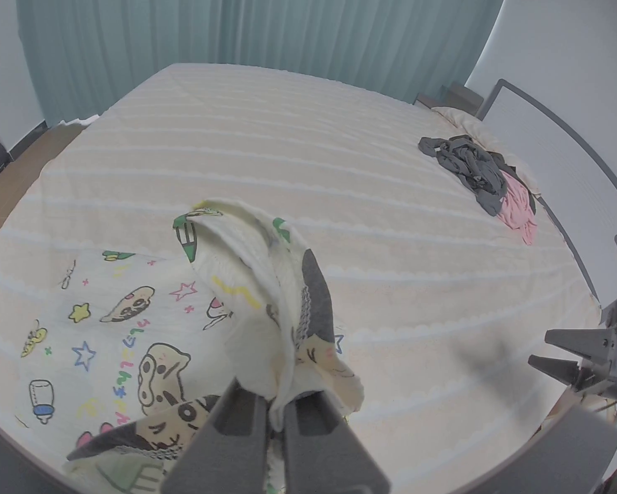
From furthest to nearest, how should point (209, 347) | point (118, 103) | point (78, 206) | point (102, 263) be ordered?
point (118, 103) → point (78, 206) → point (102, 263) → point (209, 347)

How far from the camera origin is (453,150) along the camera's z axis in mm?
560

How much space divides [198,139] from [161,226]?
224 mm

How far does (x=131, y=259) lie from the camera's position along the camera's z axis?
0.170 m

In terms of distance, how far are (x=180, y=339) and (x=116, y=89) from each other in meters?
1.835

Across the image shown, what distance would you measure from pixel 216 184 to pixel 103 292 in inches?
8.50

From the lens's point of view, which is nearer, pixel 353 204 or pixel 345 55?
pixel 353 204

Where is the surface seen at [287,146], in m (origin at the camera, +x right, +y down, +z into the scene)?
(-0.039, -0.201, 0.409)

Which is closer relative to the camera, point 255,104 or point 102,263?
point 102,263

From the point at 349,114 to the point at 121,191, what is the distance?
0.663 meters

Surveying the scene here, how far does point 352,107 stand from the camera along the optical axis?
702mm

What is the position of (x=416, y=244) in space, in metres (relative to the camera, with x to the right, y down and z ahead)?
(0.176, -0.003, 0.341)

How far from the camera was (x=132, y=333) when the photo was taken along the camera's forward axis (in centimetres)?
12.2

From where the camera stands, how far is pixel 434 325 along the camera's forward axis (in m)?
0.261

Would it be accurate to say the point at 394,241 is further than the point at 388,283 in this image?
Yes

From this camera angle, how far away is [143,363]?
111mm

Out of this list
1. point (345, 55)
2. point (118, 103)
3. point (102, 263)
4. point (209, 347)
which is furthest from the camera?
point (345, 55)

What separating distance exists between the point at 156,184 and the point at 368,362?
367 millimetres

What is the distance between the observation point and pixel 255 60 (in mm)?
1007

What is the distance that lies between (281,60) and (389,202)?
126.4 centimetres

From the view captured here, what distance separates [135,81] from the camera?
2.977 ft

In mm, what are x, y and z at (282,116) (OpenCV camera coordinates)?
(-59, -334, 499)

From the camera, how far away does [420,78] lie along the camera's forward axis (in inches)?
50.49
